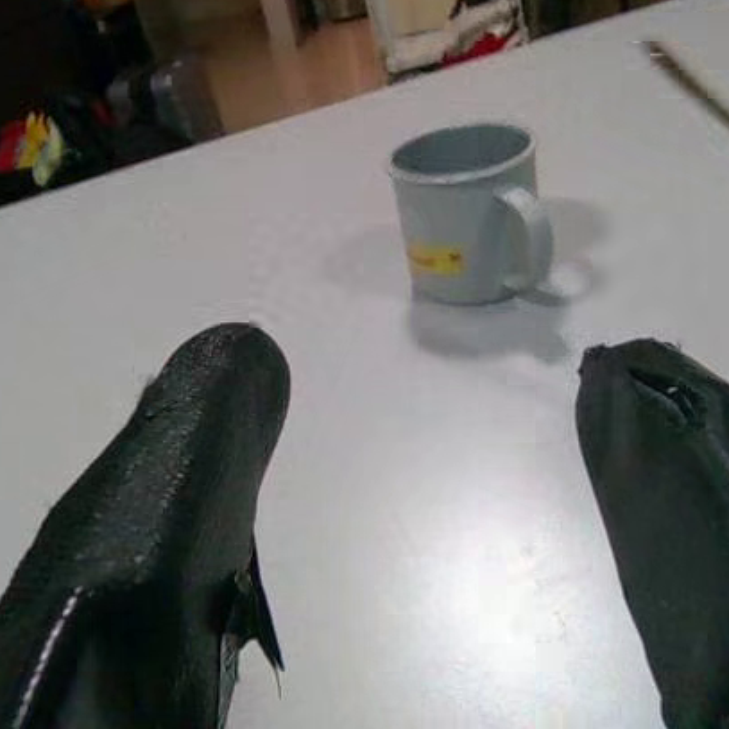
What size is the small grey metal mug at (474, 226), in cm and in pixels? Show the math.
Physical span ~ 10.5 cm
Edge pixels: (456, 125), (489, 302)
Span in the image = sqrt((489 - 456)**2 + (302 - 125)**2) = 180 px
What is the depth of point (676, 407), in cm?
7.7
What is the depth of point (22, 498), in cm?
34.7
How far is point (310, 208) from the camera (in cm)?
55.7
